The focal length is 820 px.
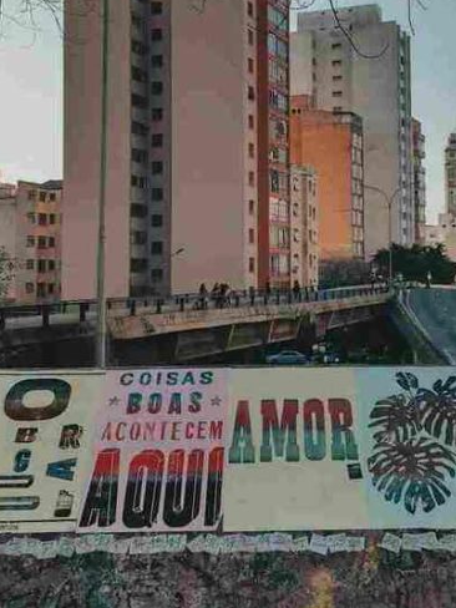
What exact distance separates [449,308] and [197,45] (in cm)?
2843

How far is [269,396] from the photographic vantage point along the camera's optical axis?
579cm

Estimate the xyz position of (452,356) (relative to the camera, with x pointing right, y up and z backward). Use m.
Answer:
(8.88, -2.09, -32.35)

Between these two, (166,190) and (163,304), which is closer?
(163,304)

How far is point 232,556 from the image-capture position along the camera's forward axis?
200 inches

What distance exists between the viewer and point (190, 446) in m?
5.59

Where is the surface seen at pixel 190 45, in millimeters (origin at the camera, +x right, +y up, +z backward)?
(-3069, 20462, -63876)

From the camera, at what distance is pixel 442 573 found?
4970mm

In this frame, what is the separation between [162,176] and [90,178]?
5.79m

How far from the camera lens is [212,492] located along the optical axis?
535 centimetres

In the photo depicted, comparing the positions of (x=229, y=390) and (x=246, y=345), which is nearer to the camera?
(x=229, y=390)

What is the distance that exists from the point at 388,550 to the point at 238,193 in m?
59.2

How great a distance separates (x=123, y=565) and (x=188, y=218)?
60336 millimetres

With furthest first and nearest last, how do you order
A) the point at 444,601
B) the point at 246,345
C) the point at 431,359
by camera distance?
the point at 246,345
the point at 431,359
the point at 444,601

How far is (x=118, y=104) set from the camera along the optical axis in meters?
64.4

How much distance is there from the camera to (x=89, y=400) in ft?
19.4

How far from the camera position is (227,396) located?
5803 mm

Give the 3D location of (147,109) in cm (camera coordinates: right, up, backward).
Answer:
(-656, 1587, -6642)

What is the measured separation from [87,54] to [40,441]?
201 feet

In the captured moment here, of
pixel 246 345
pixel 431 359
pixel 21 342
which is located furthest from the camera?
pixel 246 345

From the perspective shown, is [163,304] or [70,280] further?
[70,280]

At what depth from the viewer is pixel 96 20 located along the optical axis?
55.9 metres

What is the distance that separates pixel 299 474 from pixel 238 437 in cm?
48
